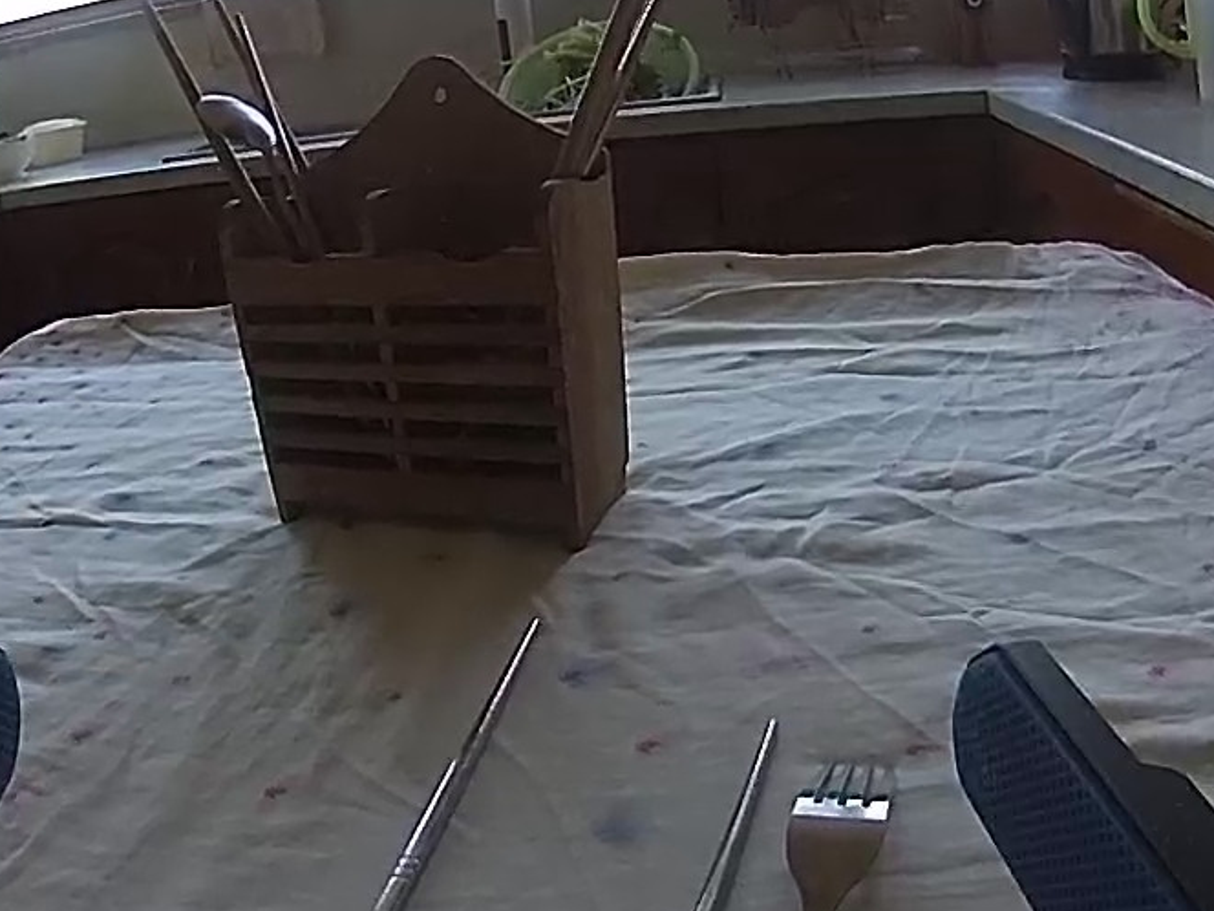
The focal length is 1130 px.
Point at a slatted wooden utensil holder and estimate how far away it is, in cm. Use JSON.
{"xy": [439, 368], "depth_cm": 42.3}
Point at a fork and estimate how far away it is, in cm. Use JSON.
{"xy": [836, 822], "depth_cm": 23.1}
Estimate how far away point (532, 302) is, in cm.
40.0
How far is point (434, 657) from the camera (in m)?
0.35
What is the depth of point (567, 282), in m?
0.40
